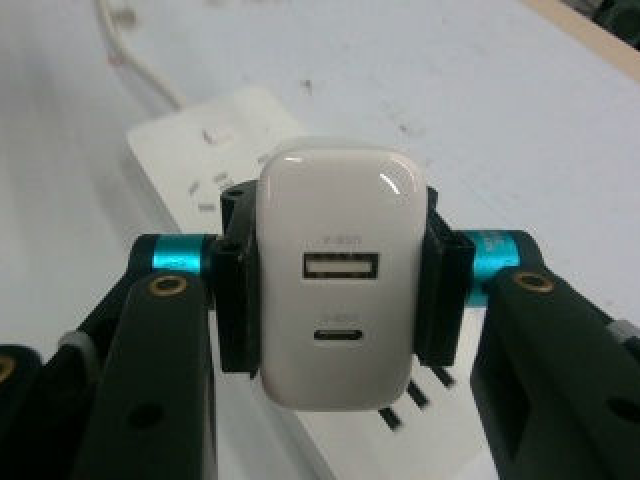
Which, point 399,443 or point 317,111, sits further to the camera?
point 317,111

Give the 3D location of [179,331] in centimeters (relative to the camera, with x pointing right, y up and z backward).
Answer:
(-2.1, -1.3, -6.3)

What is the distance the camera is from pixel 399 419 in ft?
0.53

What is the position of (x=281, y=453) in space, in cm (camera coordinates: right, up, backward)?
(-1.6, -8.7, -17.7)

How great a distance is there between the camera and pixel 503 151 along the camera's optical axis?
0.970 ft

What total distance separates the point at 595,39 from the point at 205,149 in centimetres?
38.0

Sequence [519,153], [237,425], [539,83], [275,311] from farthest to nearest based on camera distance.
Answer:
[539,83] > [519,153] > [237,425] > [275,311]

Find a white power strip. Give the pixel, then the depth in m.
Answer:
[195, 159], 0.219 m

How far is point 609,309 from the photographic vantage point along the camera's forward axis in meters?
0.24

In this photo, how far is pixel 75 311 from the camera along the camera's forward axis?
0.20 m

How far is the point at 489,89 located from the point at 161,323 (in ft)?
1.09

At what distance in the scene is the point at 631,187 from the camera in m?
0.29

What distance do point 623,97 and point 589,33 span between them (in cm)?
10.1

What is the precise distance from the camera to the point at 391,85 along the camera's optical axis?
320mm

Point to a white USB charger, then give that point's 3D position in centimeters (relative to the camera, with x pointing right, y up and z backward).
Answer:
(339, 287), at (0.4, -1.0, -9.2)

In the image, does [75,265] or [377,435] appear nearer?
[377,435]

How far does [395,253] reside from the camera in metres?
0.09

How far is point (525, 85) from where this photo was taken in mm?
341

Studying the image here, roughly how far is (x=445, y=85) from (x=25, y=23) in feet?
1.04
